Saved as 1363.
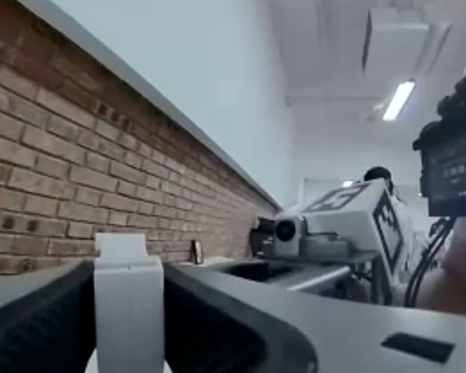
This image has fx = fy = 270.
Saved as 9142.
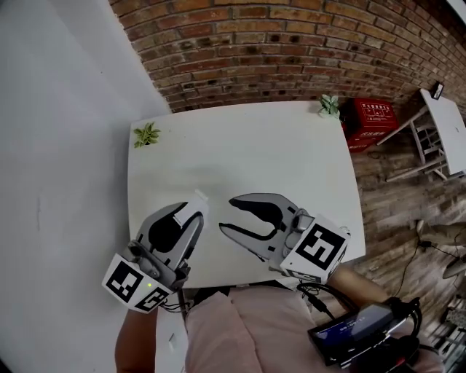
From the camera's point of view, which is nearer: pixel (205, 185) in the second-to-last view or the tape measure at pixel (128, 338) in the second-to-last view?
tape measure at pixel (128, 338) in the second-to-last view
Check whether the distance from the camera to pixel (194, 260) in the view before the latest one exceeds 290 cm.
no
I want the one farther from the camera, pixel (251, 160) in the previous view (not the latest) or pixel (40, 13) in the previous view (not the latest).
pixel (251, 160) in the previous view (not the latest)
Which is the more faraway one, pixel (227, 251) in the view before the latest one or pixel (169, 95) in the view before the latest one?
pixel (227, 251) in the view before the latest one
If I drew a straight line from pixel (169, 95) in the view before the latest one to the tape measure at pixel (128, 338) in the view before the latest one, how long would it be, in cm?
91
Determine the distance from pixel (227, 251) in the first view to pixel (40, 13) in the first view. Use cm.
234
